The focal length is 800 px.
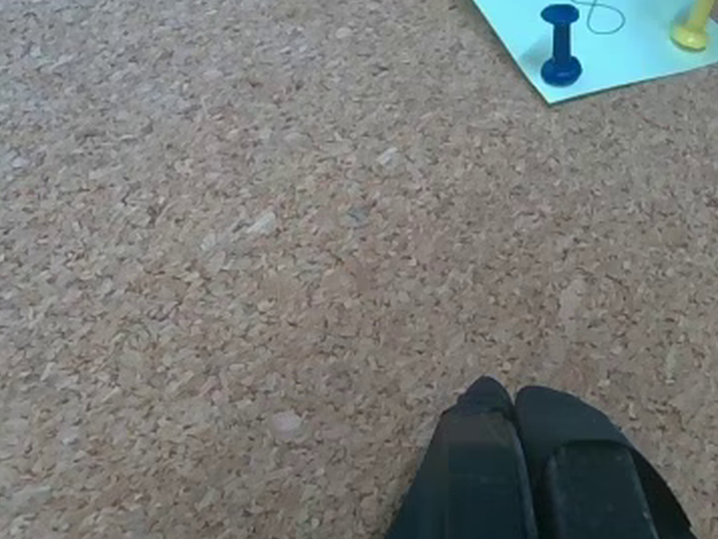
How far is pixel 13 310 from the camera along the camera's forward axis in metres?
0.116

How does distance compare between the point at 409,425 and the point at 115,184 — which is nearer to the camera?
the point at 409,425

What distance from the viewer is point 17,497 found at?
0.098m

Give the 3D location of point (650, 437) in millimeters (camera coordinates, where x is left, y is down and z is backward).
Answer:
(-39, 23, -102)

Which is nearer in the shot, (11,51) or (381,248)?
(381,248)

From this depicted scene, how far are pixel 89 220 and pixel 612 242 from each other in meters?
0.082

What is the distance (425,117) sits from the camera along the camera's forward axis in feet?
0.473

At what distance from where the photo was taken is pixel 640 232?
0.126 meters

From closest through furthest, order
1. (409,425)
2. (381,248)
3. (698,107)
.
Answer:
(409,425)
(381,248)
(698,107)

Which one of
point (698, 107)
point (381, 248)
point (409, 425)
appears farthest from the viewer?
point (698, 107)

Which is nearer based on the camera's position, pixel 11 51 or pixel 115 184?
pixel 115 184

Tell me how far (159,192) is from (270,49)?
0.135ft

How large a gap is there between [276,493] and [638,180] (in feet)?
0.267

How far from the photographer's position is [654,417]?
104 mm

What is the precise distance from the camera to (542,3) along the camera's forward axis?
0.549 ft

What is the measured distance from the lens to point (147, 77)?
0.493 ft

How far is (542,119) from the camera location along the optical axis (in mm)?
144

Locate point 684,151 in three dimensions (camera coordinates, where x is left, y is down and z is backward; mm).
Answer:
(-58, -21, -139)

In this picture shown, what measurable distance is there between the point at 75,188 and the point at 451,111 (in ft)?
0.211

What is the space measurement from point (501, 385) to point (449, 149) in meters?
0.049

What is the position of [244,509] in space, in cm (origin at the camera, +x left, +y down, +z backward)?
(1.4, 2.9, -9.6)

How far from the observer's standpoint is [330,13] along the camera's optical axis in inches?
6.47

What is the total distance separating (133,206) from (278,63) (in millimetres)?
42
